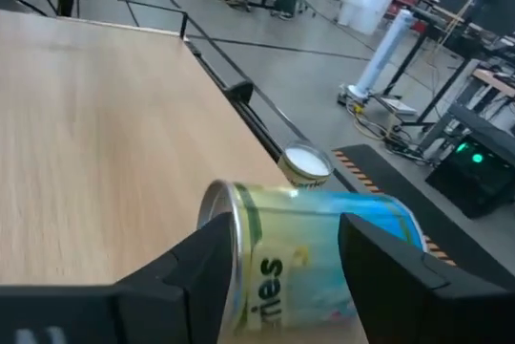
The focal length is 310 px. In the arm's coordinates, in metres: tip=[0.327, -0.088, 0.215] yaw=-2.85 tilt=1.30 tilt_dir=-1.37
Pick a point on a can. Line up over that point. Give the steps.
Can: pixel (317, 253)
Spot straight below the gripper: (282, 243)
Error right in the image: about 0.015 m
Error up in the image: about 0.001 m
Image right, in the arm's axes = (cos(yaw), sin(yaw)) = (cos(-2.85), sin(-2.85)) = (-0.958, -0.287)
Image up, in the arm's axes = (-sin(yaw), cos(yaw)) = (0.287, -0.958)
Move = error right * image right + error up * image up = 0.015 * (-0.958, -0.287) + 0.001 * (0.287, -0.958) = (-0.014, -0.005) m
Goal = tip + move = (0.327, -0.088) + (-0.014, -0.005) = (0.313, -0.093) m
Distance to move = sqrt((-0.014)^2 + (-0.005)^2) = 0.015 m
Lined up to begin with (within 0.02 m)? 0.015 < 0.02, so yes
